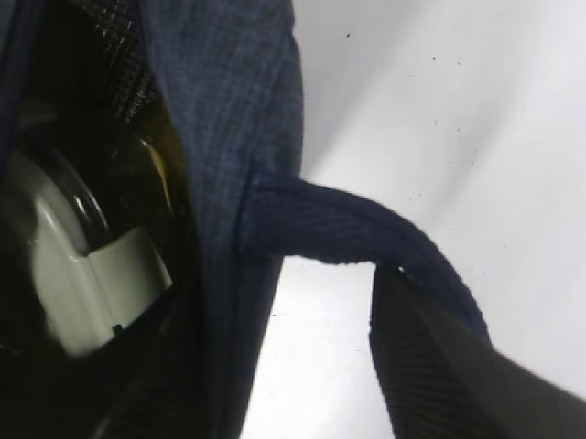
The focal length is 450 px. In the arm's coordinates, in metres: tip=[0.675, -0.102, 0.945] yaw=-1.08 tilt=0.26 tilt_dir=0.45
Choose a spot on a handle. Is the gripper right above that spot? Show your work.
Handle: at (366, 229)
Going straight down, the gripper lands at: (283, 204)
Offset right in the picture ≈ 0.016 m
Offset up in the picture ≈ 0.023 m (measured in the arm's xy plane; from this camera angle, the point appears below the landing spot)
Picture right, in the arm's axes = (cos(yaw), sin(yaw)) = (cos(-1.08), sin(-1.08)) = (0.471, -0.882)
Picture up, in the arm's axes = (-sin(yaw), cos(yaw)) = (0.882, 0.471)
Move = offset right × picture right + offset up × picture up = 0.016 × (0.471, -0.882) + 0.023 × (0.882, 0.471) = (0.028, -0.003) m
Target = tip + move = (0.675, -0.102) + (0.028, -0.003) = (0.703, -0.105) m
Length of the move = √(0.028² + (-0.003)²) = 0.028 m
Lined up (within 0.02 m)? 0.028 ≥ 0.02, so no
